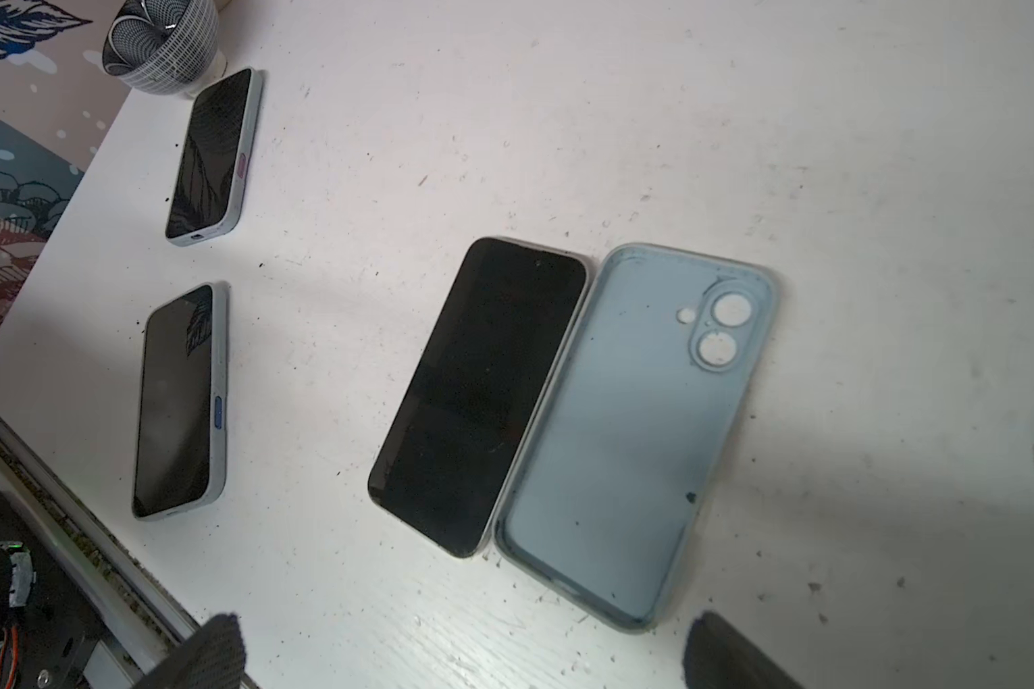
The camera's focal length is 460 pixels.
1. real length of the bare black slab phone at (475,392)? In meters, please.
0.147m
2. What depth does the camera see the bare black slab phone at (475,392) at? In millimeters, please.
230mm
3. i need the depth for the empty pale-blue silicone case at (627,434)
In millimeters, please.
201mm
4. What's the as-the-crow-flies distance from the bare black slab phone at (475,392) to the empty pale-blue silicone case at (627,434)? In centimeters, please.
7.4cm
